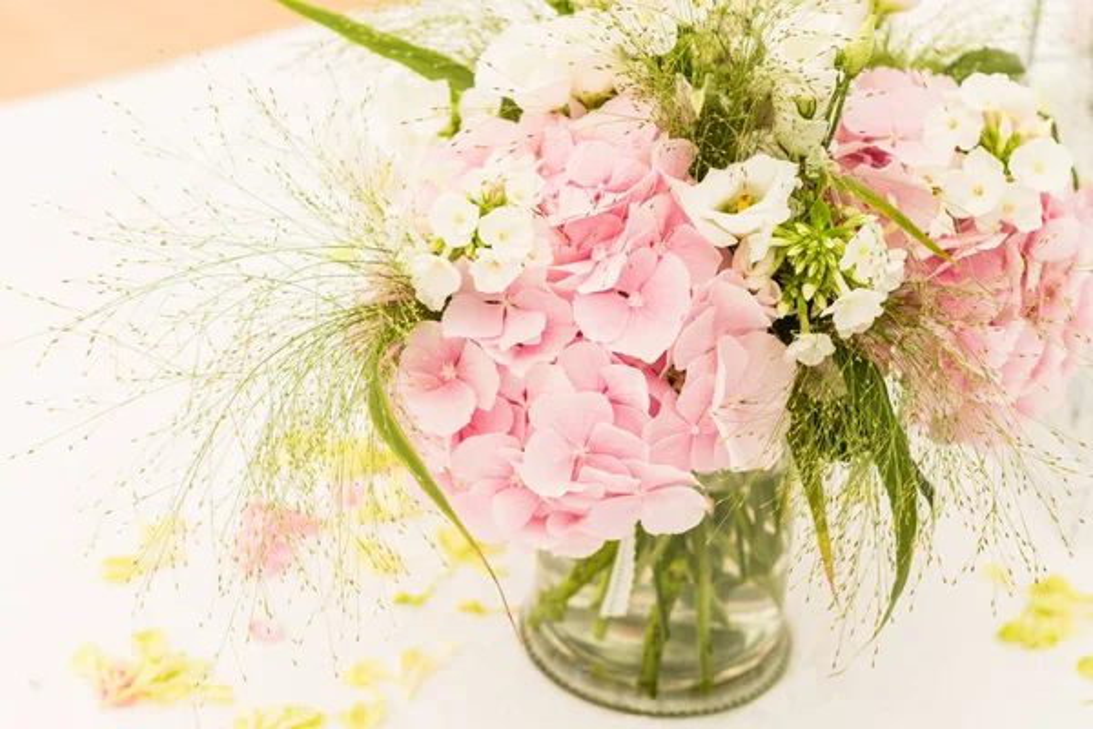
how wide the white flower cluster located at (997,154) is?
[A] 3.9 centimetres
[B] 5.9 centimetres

B

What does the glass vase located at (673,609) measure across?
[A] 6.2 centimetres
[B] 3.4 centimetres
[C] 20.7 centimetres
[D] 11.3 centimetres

D

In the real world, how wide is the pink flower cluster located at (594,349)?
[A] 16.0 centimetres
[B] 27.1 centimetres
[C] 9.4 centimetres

A

